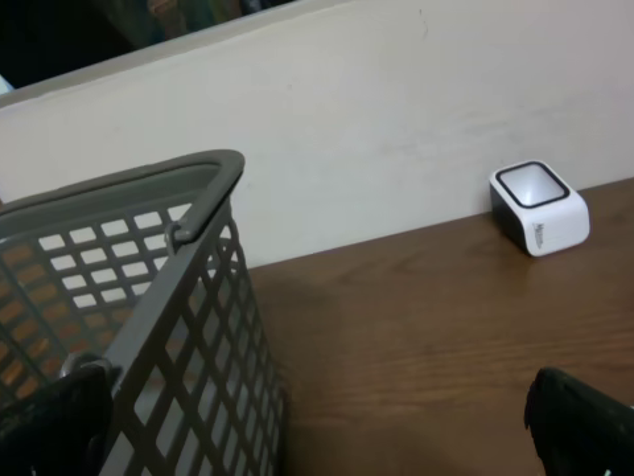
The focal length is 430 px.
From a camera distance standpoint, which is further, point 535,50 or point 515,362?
point 535,50

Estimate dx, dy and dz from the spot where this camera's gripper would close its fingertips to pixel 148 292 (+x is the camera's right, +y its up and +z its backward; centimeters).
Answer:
(-7.7, 0.8, -10.2)

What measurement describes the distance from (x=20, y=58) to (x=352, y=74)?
19.41 inches

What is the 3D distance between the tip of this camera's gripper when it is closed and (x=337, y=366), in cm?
41.1

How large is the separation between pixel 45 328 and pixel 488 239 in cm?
56.5

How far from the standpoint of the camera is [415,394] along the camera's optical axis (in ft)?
1.412

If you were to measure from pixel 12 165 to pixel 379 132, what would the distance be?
1.853 feet

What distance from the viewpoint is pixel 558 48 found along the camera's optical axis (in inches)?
22.82

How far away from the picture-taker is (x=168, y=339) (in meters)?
0.203

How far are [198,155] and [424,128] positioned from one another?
15.09 inches

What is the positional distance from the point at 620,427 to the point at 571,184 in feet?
2.319

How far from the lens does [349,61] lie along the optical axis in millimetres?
589

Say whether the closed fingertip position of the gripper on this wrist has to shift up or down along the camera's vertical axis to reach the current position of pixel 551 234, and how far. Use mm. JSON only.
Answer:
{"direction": "up", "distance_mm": 38}

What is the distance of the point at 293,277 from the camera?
0.677m

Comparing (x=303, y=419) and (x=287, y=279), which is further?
(x=287, y=279)

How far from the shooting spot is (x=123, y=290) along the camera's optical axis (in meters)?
0.418

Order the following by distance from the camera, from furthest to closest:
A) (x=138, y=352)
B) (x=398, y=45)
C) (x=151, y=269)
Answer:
(x=398, y=45)
(x=151, y=269)
(x=138, y=352)

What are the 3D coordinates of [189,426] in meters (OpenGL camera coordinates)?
(-0.065, -0.096, -0.218)

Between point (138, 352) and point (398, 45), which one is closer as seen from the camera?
point (138, 352)

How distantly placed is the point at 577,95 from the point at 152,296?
652 millimetres

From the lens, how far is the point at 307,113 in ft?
2.036

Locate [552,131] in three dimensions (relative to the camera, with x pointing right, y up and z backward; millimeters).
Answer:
(350, 158, -632)

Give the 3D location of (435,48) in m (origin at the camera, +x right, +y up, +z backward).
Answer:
(0.161, 0.258, -0.581)

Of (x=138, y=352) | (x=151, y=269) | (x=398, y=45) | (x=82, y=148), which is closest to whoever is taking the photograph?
(x=138, y=352)

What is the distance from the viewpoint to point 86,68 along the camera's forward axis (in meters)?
0.621

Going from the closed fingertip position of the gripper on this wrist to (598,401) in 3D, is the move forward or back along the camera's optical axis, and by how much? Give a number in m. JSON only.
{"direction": "back", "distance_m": 0.022}

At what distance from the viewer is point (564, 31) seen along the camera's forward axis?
0.570 m
